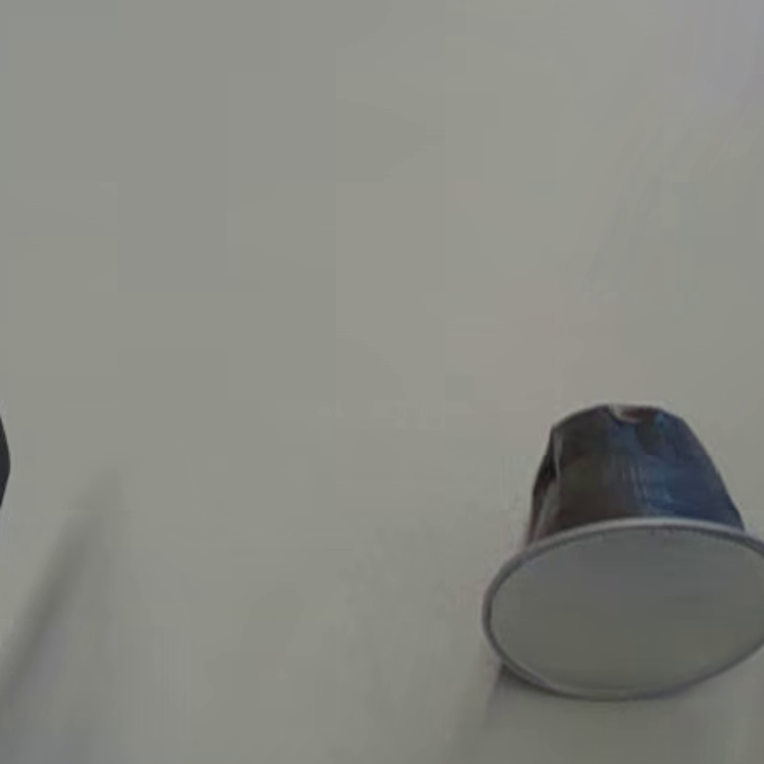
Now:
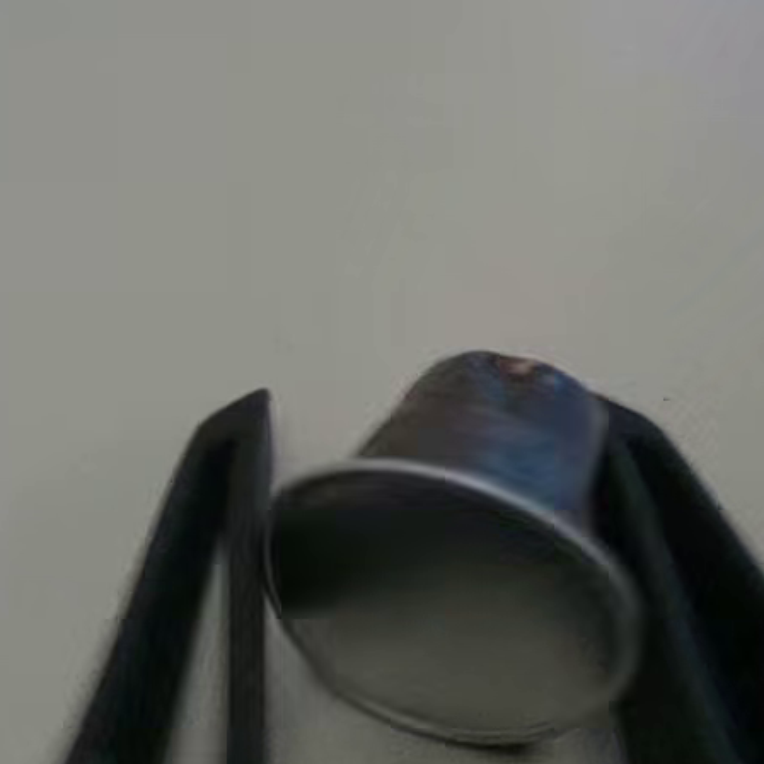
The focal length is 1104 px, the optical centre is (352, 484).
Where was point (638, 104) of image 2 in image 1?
[728, 154]
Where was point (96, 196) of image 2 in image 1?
[273, 241]
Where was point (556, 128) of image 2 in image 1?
[659, 176]
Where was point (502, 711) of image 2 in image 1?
[647, 675]
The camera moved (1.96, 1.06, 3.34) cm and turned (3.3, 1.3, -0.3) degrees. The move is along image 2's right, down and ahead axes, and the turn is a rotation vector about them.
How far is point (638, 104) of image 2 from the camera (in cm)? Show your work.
Match in image 1: (728, 154)
Lens distortion: small
Corrected for the turn = (728, 154) rotated by (-3.3, -1.3, 0.3) degrees = (696, 226)
Parallax in y = 226 − 104 = 122 px
Pixels from centre = 226 − 484 = -258 px
Depth = (focal length × move down − pixels from centre × move ahead) ÷ parallax = (1104 × 1.06 − (-258) × 3.34) ÷ 122 = (1170.24 − (-861.72)) ÷ 122 = 2031.96 ÷ 122 = 16.7 cm
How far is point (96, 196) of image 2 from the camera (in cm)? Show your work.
Match in image 1: (273, 241)
Lens distortion: small
Corrected for the turn = (273, 241) rotated by (-3.3, -1.3, 0.3) degrees = (250, 306)
Parallax in x = 250 − 96 = 154 px
Pixels from centre = 250 − 352 = -102 px
Depth = (focal length × move right − pixels from centre × move ahead) ÷ parallax = (1104 × 1.96 − (-102) × 3.34) ÷ 154 = (2163.84 − (-340.68)) ÷ 154 = 2504.52 ÷ 154 = 16.3 cm
